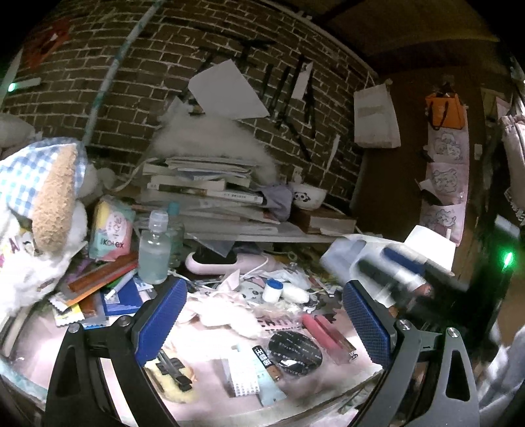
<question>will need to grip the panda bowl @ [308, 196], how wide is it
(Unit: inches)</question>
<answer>3.3</answer>
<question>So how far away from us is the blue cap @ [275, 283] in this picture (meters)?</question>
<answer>0.317</answer>
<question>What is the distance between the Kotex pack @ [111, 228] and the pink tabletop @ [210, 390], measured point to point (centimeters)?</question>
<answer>25.2</answer>
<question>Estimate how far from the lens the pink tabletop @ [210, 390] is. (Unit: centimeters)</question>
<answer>13.3</answer>
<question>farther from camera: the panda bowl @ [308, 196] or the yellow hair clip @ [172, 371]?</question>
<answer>panda bowl</answer>
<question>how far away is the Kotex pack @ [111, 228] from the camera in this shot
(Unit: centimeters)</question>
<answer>24.0</answer>
